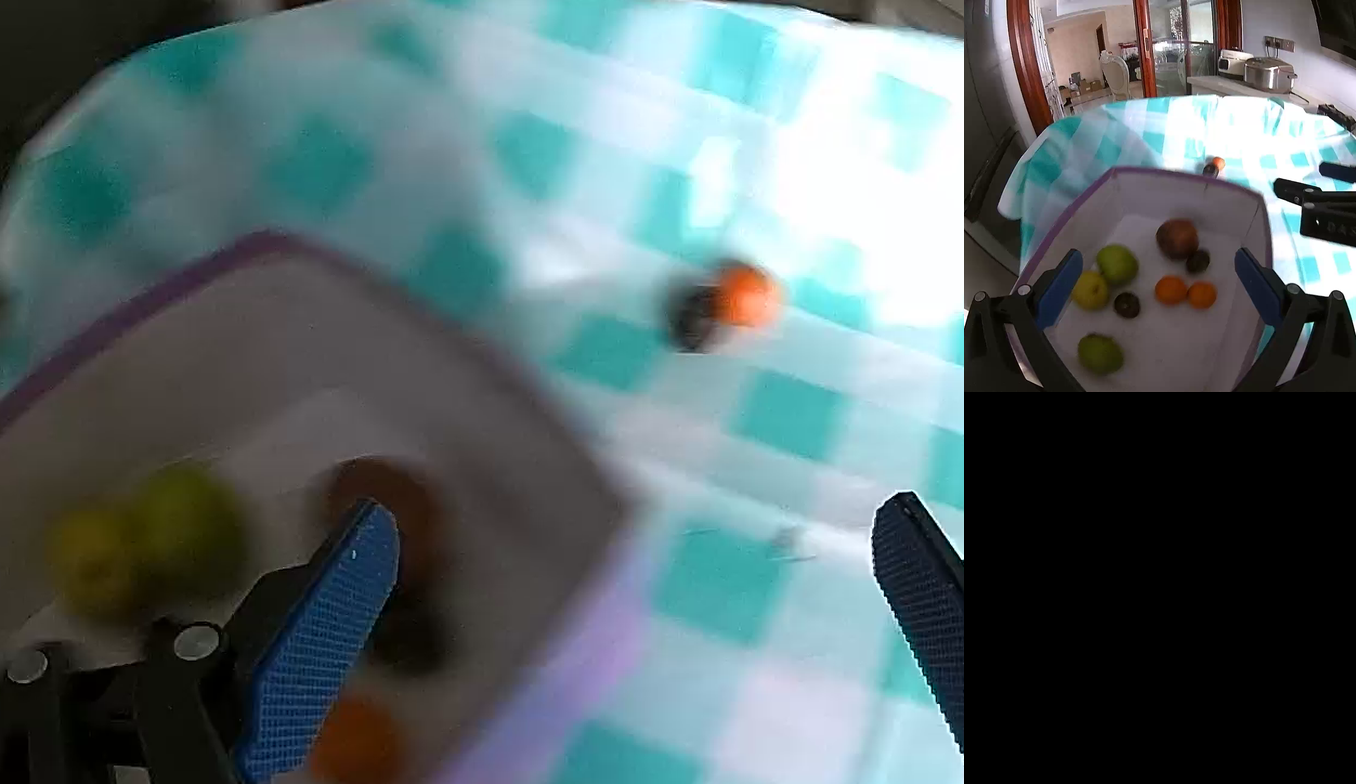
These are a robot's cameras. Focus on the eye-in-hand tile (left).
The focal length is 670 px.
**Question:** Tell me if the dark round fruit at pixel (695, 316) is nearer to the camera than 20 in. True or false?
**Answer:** True.

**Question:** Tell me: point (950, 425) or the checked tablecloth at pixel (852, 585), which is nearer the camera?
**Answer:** checked tablecloth at pixel (852, 585)

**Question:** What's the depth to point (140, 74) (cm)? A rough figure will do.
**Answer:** 30

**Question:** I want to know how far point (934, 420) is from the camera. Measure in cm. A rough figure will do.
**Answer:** 32

